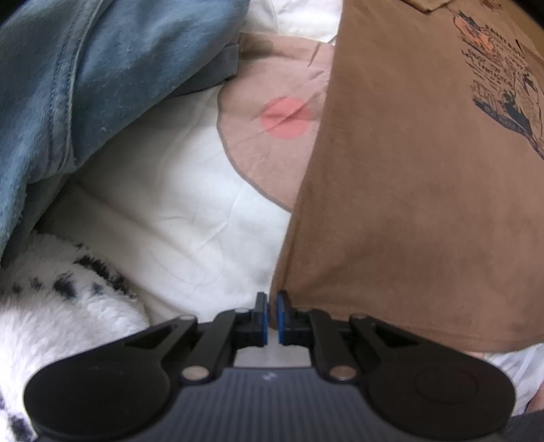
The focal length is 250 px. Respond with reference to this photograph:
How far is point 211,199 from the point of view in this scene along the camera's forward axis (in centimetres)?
15.9

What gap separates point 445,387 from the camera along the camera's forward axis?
45 millimetres

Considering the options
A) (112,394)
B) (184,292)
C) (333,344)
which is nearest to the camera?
(112,394)

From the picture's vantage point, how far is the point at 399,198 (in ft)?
0.536

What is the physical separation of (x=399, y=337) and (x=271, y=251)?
3.86 inches

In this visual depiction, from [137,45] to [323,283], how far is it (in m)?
0.184

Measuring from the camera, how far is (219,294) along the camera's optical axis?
154 millimetres

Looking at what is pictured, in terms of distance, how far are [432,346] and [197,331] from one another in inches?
3.31

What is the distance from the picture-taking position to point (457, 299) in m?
0.162

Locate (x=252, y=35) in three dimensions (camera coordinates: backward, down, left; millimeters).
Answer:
(-165, -170, 15)

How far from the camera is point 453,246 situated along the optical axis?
164mm

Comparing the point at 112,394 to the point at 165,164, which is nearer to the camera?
the point at 112,394

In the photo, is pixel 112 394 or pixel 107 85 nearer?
pixel 112 394

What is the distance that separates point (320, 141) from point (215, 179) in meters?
0.077

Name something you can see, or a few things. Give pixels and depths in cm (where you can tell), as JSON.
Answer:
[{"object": "fluffy spotted white throw", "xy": [61, 306]}, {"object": "dark printed graphic", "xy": [503, 92]}, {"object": "brown shirt", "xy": [408, 204], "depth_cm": 16.3}, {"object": "bear-print sheet", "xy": [190, 211], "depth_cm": 15.8}]

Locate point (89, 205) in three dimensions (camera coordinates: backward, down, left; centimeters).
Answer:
(-16.1, -2.3, 14.3)

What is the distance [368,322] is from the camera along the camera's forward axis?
0.290 ft

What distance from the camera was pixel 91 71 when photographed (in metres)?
0.080
